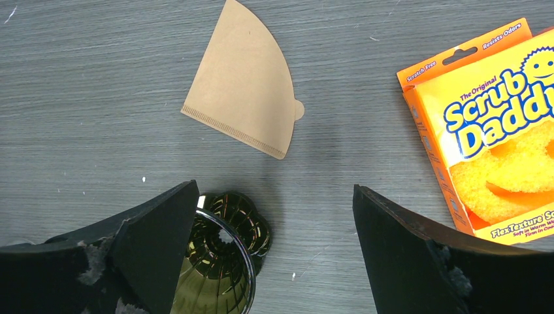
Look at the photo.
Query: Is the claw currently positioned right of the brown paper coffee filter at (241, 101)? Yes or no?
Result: yes
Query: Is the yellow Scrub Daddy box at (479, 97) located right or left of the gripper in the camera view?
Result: right
